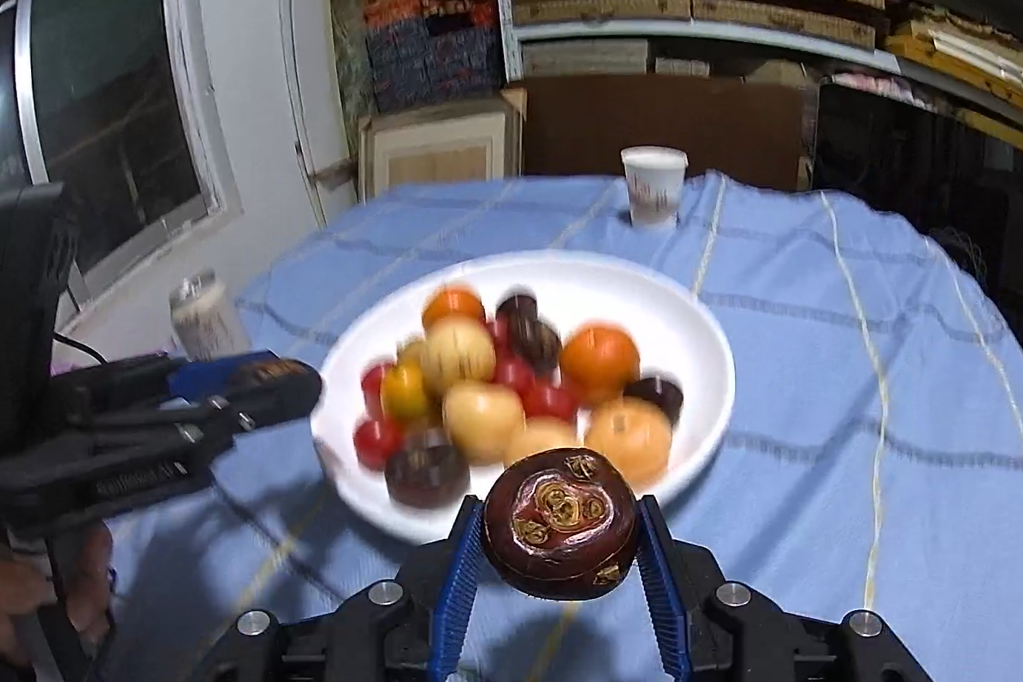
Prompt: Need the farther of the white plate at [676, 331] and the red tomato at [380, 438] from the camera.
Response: the white plate

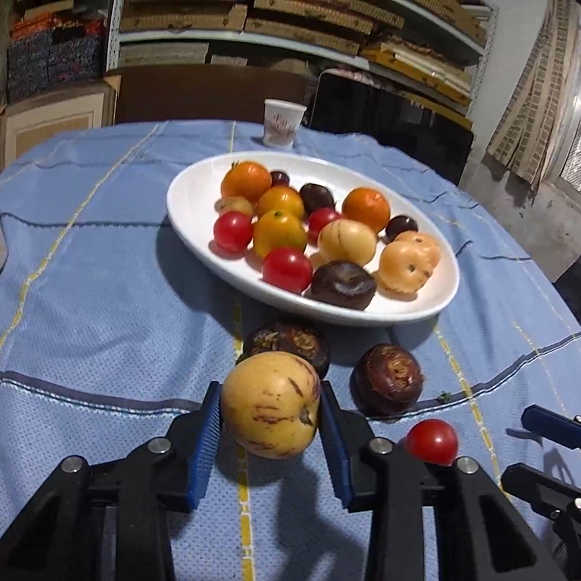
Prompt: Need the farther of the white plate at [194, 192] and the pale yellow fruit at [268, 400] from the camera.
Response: the white plate

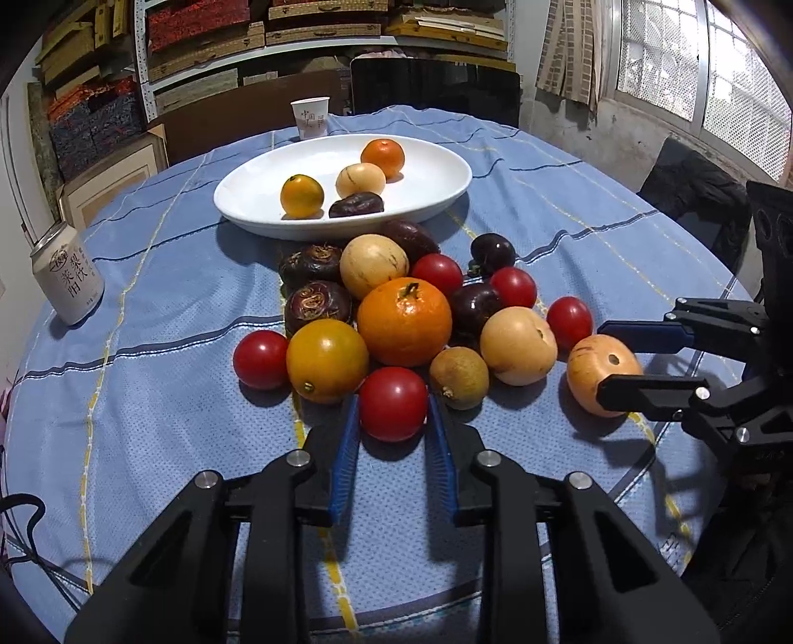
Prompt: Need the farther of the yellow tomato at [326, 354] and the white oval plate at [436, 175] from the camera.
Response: the white oval plate

